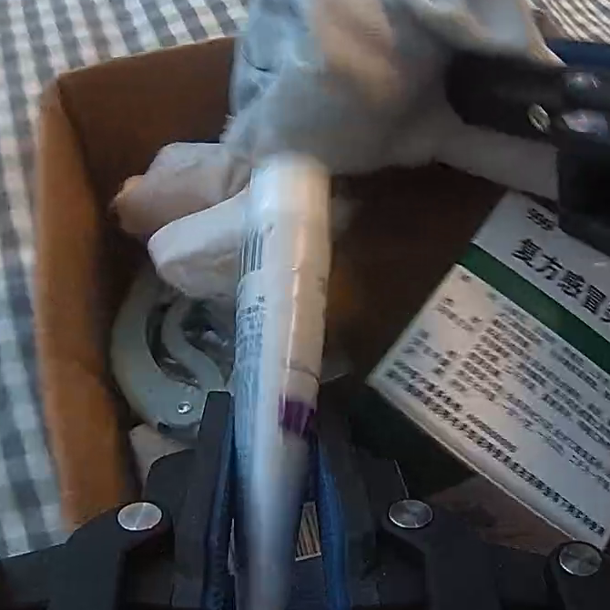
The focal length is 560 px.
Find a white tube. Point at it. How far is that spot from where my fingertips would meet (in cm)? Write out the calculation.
Where the fingertips would meet: at (270, 416), depth ≈ 13.1 cm
White tube: at (289, 229), depth ≈ 11.5 cm
Forward = object depth - fingertip depth = 11.5 - 13.1 = -1.6 cm
Right of the fingertips ≈ 0.4 cm
Down from the fingertips ≈ -4.3 cm
Total distance = sqrt(forward^2 + right^2 + down^2) = sqrt((-1.6)^2 + 0.4^2 + (-4.3)^2) = 4.6 cm
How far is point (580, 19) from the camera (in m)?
0.42
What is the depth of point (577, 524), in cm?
11.0
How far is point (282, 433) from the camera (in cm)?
10.0
